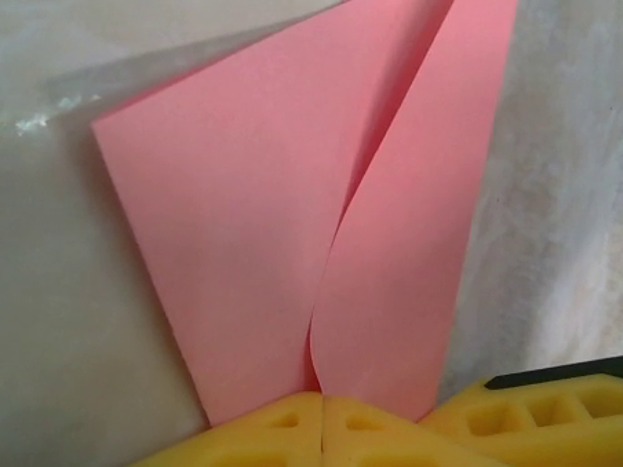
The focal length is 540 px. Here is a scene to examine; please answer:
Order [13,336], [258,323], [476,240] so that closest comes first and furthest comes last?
[13,336] < [258,323] < [476,240]

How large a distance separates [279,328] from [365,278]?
0.060 feet

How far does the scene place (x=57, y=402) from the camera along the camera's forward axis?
0.063 meters

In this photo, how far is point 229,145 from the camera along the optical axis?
0.070m

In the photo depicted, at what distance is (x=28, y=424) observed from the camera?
0.061m

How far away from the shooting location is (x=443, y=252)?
0.336 feet

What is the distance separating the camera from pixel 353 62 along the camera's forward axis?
8.2 centimetres

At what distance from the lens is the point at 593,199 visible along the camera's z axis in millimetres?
196

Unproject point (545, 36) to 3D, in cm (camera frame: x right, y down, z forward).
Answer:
(6.2, -5.3, 14.2)

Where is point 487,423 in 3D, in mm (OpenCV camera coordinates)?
(32, 35, 99)

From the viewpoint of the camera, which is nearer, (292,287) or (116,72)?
(116,72)

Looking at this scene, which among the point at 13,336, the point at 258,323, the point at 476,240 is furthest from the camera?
the point at 476,240

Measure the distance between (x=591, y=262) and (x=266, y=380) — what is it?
17.0cm

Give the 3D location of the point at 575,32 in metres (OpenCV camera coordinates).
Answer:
(0.078, -0.059, 0.157)

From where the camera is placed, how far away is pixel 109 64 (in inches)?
2.39

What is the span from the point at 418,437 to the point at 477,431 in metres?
0.029

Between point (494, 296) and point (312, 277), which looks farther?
point (494, 296)

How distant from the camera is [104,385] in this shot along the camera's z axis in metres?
0.067

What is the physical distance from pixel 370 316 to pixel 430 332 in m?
0.017

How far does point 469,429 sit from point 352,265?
38 millimetres

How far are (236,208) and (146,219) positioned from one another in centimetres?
1.2

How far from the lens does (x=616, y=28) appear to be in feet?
0.603

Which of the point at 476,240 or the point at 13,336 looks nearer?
the point at 13,336
